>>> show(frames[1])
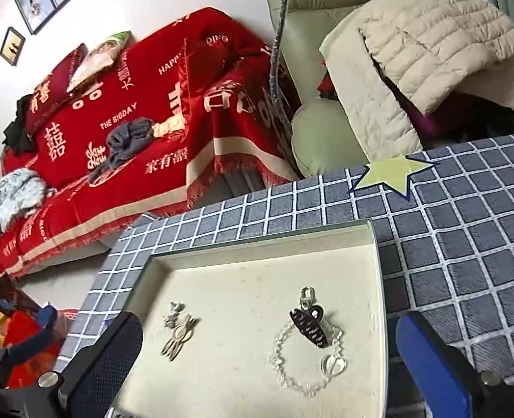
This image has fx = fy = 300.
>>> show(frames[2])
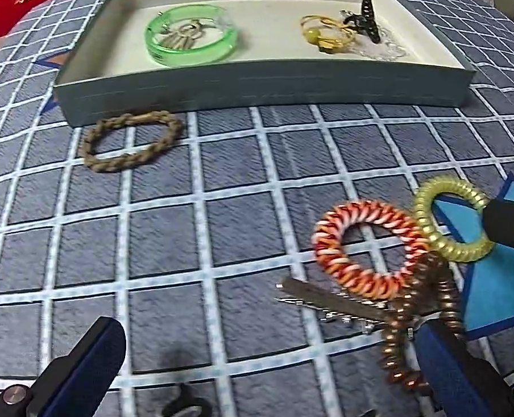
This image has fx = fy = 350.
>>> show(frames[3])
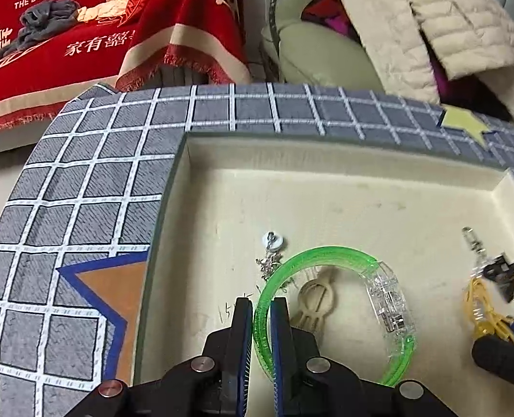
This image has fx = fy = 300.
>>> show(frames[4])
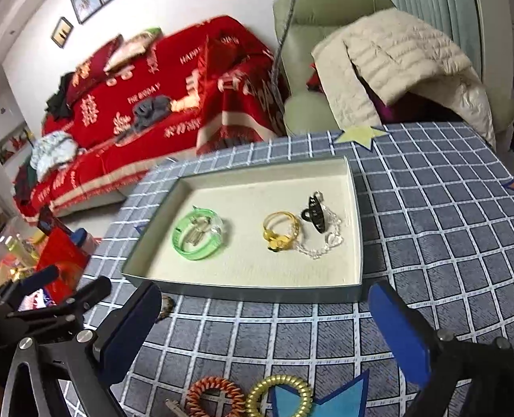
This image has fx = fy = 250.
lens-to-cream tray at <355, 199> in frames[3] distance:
206 mm
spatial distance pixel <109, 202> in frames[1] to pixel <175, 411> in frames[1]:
1155 mm
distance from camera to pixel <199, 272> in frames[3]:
164 mm
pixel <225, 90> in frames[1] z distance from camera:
885 mm
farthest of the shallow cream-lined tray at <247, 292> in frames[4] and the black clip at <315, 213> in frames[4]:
the black clip
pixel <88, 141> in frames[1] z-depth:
1685 mm
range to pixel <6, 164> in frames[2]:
192 mm
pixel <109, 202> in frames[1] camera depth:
1213 mm
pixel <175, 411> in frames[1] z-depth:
231 mm
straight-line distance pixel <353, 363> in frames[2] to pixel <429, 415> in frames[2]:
41 mm
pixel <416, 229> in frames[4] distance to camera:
244 mm
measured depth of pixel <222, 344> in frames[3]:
89 mm
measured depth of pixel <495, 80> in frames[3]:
482 mm
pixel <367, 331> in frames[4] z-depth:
185 mm
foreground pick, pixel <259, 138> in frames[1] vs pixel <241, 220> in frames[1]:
pixel <241, 220> in frames[1]
